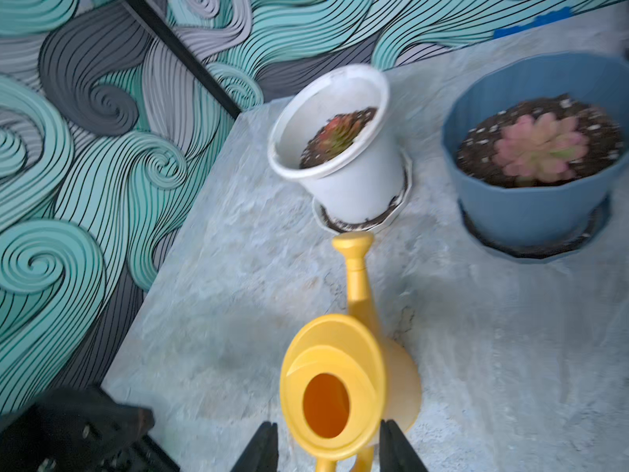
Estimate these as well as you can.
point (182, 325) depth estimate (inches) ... 21.0
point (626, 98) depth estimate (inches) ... 7.1
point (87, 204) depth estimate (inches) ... 22.0
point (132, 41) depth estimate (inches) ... 23.7
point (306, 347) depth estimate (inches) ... 8.0
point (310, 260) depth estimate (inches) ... 16.3
